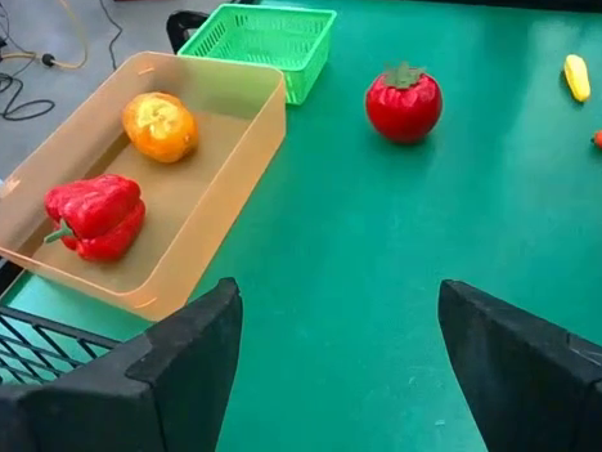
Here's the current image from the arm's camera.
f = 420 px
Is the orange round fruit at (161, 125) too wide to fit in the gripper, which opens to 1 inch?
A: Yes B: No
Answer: A
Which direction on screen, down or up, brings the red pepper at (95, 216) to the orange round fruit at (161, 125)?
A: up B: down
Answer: A
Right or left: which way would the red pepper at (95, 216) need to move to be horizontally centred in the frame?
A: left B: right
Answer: B
